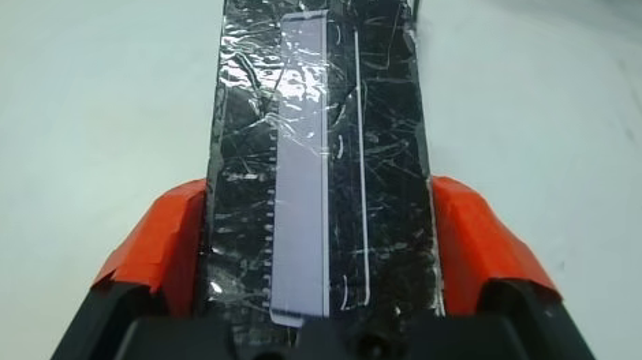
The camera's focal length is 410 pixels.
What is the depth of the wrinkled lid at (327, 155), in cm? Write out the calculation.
Real span: about 6.1 cm
Edges: (209, 165), (425, 148)
Span in the image = sqrt((425 - 209)^2 + (165 - 148)^2) = 217 px
Depth = focal length * real span / span in the image = 410 * 6.1 / 217 = 11.5 cm
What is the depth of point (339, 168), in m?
0.11
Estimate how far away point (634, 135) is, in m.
0.24
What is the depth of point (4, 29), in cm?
19.0
